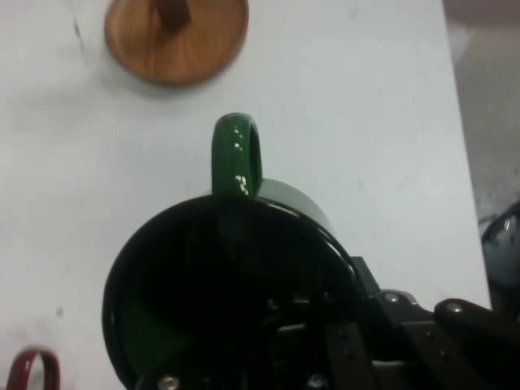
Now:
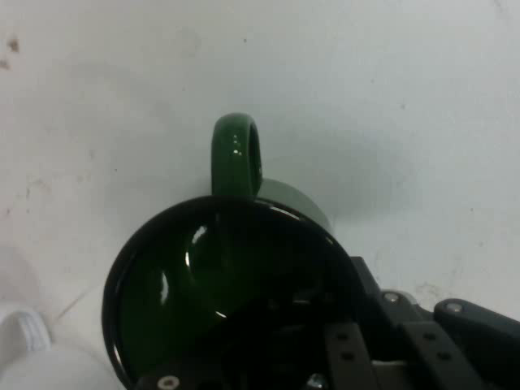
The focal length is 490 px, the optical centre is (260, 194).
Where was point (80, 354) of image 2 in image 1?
out of view
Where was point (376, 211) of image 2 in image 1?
out of view
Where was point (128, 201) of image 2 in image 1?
out of view
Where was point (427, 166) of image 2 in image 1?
out of view
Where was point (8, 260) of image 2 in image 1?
out of view
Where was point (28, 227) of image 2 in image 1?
out of view
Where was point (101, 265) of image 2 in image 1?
out of view
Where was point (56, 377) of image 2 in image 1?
out of view
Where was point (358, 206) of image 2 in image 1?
out of view
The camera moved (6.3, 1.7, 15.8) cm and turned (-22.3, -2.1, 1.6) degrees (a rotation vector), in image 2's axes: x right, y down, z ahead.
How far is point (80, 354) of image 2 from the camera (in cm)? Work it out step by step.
Match in image 1: out of view, so can't triangulate
Estimated depth ~ 27.0 cm
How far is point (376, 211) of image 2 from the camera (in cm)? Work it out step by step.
Match in image 1: out of view, so can't triangulate
Estimated depth ~ 24.9 cm
